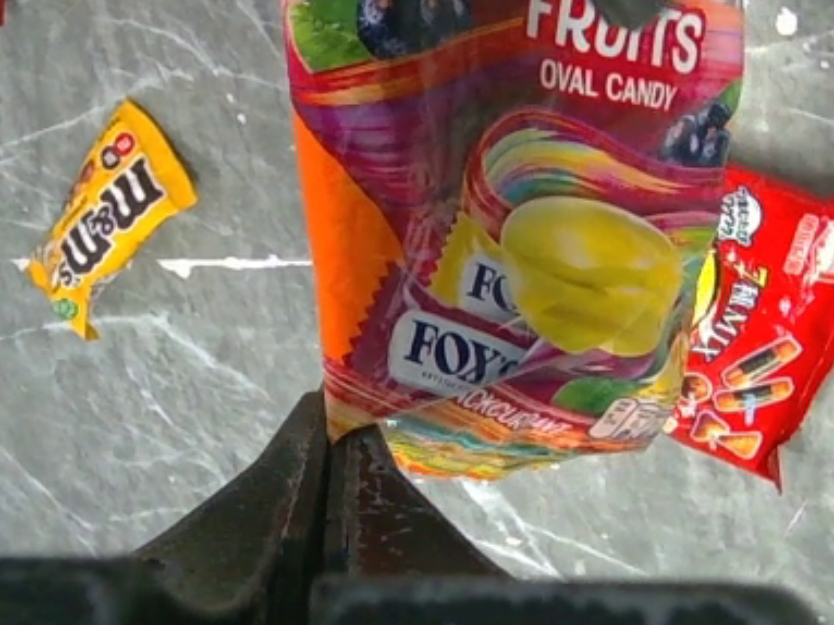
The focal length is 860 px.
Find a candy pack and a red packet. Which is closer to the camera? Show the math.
Candy pack: pixel (519, 153), depth ≈ 13.4 cm
Red packet: pixel (780, 316), depth ≈ 28.3 cm
Compare the depths: 13.4 < 28.3
Closer: candy pack
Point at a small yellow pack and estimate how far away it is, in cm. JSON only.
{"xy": [112, 214], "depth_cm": 41.6}
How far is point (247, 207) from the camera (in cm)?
40.7
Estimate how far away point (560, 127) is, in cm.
13.8
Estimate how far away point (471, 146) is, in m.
0.129
